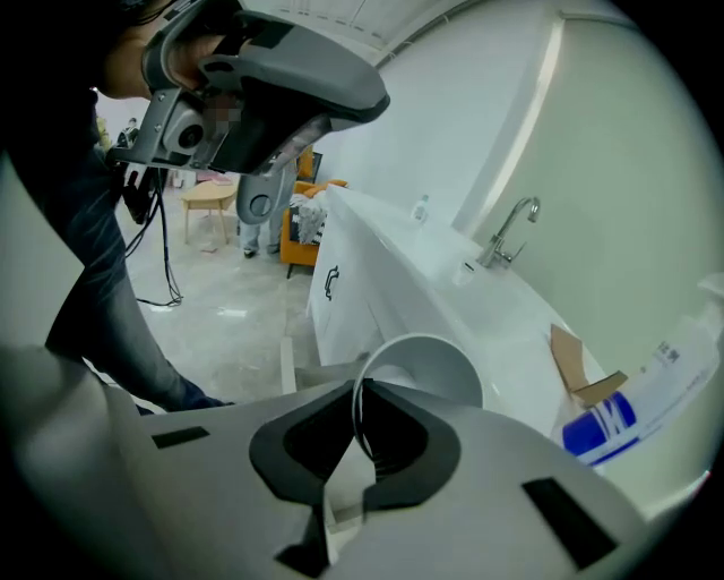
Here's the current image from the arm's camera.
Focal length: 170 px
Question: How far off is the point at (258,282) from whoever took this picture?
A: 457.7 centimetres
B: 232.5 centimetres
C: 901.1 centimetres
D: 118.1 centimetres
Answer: D: 118.1 centimetres

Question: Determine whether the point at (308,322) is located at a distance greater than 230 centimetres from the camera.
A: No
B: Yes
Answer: A: No

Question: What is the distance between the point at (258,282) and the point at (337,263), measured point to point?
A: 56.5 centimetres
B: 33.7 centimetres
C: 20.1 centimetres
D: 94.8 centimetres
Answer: D: 94.8 centimetres

